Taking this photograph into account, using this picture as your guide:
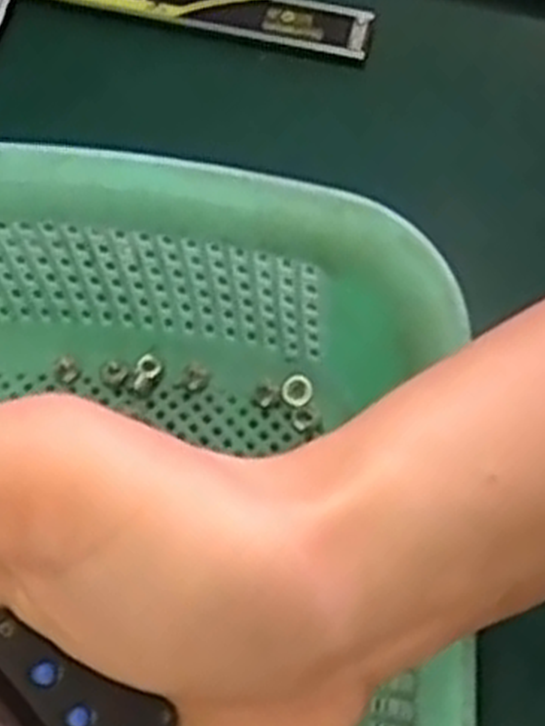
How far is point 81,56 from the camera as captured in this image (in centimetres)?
35.5

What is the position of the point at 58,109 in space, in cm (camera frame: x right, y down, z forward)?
(-6.8, -8.1, 35.2)

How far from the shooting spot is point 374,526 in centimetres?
17.4

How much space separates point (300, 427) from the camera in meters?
0.311

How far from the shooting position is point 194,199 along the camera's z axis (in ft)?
0.847

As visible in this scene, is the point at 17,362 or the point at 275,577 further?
the point at 17,362

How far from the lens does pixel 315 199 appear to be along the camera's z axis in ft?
0.842

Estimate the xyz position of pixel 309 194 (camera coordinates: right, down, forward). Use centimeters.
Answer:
(0.9, -4.0, 25.6)

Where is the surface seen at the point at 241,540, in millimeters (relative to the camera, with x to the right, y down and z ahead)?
(-5, 26, 159)

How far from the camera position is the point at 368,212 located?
0.837ft

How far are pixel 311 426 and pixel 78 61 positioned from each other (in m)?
0.144

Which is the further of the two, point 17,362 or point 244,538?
point 17,362

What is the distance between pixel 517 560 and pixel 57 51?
0.792ft

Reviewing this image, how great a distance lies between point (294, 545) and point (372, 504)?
0.018 metres

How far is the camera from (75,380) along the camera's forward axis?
0.319 m

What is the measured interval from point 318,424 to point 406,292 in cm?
7.0

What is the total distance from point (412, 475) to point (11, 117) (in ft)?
0.735

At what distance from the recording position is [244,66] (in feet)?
1.150

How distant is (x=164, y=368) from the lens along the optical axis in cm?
31.7

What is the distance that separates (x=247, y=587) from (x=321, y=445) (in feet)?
0.128
